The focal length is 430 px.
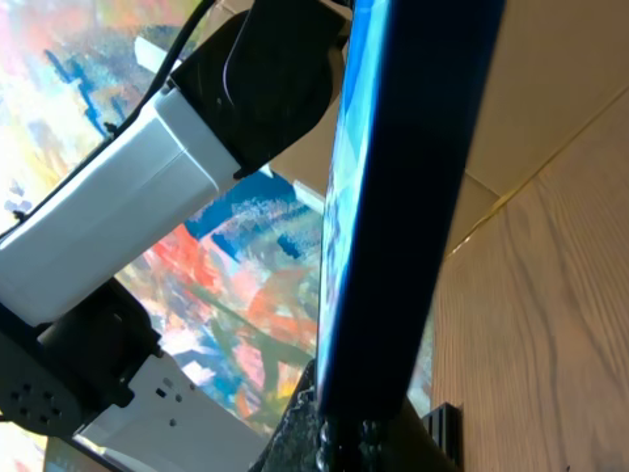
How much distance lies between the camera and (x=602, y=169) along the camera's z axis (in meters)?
0.55

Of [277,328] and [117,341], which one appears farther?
[277,328]

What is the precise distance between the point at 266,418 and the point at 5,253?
1.24 metres

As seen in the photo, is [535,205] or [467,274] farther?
[467,274]

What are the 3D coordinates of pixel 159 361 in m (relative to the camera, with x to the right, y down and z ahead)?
(-0.119, 0.096, 0.333)

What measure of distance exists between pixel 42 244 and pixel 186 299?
945 millimetres

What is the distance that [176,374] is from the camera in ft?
1.11

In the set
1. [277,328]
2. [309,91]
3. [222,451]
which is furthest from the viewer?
[277,328]

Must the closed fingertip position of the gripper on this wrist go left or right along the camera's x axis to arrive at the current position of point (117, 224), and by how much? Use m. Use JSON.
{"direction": "left", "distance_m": 0.111}

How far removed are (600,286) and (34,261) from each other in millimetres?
506

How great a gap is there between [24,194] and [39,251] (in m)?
1.01

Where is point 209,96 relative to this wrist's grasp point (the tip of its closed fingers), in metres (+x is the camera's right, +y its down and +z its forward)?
(-0.052, -0.097, 0.098)

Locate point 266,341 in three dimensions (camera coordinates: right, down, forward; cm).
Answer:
(-12.8, 28.6, 116.5)

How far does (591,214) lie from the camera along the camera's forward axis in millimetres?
518

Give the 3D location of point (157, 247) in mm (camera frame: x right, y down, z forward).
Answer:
(-387, 27, 1073)

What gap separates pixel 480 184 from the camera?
2.495 feet

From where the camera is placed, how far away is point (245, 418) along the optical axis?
138.0cm

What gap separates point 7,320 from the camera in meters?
0.26

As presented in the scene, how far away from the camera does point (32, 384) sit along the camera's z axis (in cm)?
26.6

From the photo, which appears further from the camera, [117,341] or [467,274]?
[467,274]

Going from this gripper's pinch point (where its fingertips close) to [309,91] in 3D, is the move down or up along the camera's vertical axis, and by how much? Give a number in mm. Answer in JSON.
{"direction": "up", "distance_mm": 98}

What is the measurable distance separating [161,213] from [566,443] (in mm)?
395

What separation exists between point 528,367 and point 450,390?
0.473 ft

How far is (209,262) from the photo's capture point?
1.06m

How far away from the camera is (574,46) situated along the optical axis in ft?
1.96

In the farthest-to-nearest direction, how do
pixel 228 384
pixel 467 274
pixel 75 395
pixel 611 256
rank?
pixel 228 384
pixel 467 274
pixel 611 256
pixel 75 395

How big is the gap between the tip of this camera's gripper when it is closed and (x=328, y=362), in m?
0.05
